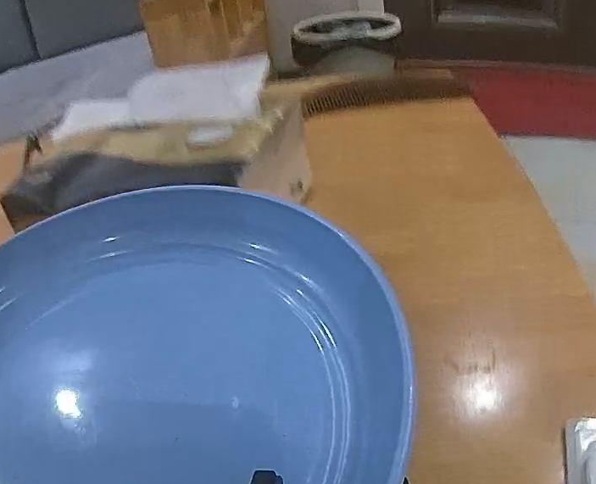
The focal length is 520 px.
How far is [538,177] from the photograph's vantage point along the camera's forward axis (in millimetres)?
1201

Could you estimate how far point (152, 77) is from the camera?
0.954ft

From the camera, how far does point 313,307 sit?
0.554 feet

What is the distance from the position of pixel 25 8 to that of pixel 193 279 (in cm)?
165.8

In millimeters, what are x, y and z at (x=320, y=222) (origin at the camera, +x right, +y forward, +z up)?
(7, 172, 6)

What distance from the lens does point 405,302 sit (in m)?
0.240

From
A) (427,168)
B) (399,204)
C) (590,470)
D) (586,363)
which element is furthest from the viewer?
(427,168)

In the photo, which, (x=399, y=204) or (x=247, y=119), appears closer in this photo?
(x=247, y=119)

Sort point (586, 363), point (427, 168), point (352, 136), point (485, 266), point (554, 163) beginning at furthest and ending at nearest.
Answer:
1. point (554, 163)
2. point (352, 136)
3. point (427, 168)
4. point (485, 266)
5. point (586, 363)

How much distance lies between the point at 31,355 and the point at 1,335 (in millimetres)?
20

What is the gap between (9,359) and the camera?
18.2 cm

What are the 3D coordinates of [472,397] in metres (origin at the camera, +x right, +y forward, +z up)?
(0.070, 0.192, -0.060)

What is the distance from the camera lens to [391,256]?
26.8cm

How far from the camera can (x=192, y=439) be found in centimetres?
15.0

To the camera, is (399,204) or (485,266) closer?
(485,266)

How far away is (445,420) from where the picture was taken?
0.186 metres

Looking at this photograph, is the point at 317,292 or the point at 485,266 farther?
the point at 485,266

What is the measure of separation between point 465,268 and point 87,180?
20.0 centimetres

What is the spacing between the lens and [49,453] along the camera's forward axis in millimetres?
153

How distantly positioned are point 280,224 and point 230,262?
0.025 meters

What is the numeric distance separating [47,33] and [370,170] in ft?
4.966

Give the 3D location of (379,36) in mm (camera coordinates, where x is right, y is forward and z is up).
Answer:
(192, 1224, 522)

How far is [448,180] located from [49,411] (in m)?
0.262
